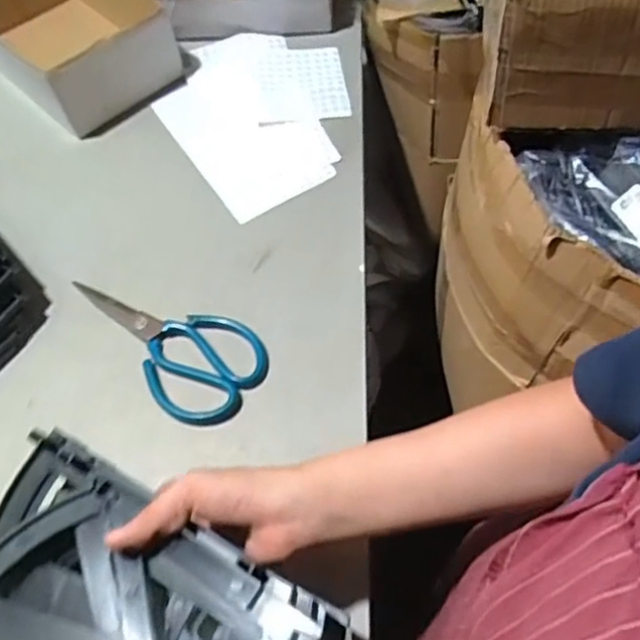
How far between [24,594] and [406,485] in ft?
0.86

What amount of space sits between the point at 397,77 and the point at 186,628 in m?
0.73

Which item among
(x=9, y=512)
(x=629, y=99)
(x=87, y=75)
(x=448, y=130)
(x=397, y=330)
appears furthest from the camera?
(x=397, y=330)

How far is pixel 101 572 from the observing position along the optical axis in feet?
1.44

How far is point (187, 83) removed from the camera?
0.85m

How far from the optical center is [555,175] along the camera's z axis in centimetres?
58.3

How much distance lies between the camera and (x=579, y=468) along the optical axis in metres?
0.41

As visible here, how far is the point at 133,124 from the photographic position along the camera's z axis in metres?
0.82

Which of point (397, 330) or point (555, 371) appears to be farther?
point (397, 330)

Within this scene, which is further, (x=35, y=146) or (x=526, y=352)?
(x=35, y=146)

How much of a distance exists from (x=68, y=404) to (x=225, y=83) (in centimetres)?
44.8

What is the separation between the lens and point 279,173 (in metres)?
0.75

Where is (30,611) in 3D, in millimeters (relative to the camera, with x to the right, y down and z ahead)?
(-186, 188, 428)

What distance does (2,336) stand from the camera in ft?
2.11

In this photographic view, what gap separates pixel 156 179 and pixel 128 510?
0.43 metres

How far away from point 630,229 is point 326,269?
0.28 meters

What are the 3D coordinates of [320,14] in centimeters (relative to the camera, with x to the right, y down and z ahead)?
(0.1, -39.6, 86.3)

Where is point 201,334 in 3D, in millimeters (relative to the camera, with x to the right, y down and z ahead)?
(-113, 14, 637)

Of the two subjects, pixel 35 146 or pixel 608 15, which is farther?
pixel 35 146

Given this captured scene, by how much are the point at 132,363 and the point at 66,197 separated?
25.6cm

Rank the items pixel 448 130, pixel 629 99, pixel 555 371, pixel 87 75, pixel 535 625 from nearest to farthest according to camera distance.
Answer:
pixel 535 625, pixel 629 99, pixel 555 371, pixel 87 75, pixel 448 130

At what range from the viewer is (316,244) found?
0.68m

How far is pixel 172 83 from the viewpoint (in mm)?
852
